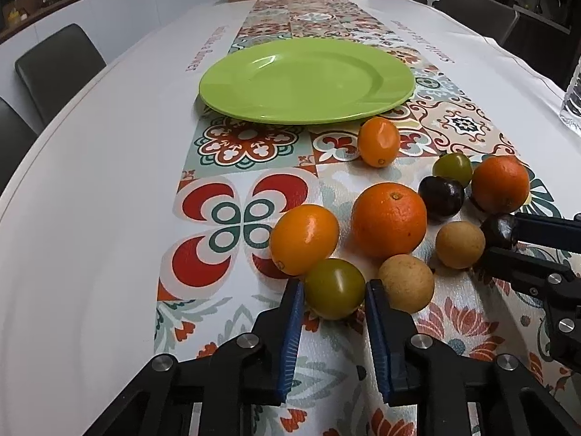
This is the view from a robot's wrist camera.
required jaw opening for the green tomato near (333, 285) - 2.7 cm
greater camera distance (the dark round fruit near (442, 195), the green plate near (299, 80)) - the green plate
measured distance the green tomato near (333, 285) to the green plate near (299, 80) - 23.6 cm
